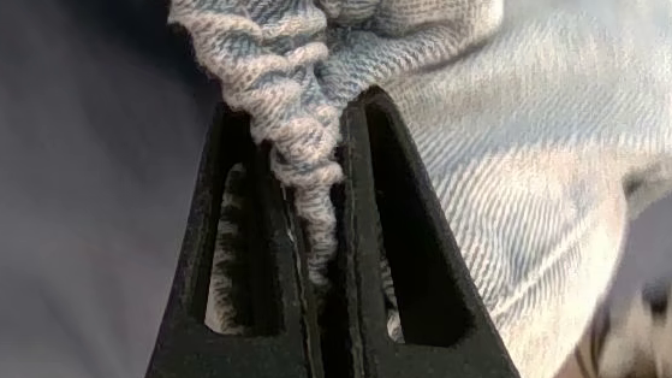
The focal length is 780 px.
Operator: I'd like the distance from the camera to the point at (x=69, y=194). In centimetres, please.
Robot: 15.0 cm
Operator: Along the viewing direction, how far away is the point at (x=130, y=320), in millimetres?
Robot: 165 mm
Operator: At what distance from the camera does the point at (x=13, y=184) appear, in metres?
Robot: 0.142 m
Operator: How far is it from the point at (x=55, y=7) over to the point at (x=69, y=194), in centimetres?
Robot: 3.7 cm
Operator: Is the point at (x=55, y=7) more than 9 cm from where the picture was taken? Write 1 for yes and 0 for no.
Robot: 1
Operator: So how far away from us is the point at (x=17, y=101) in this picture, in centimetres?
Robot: 13.9 cm
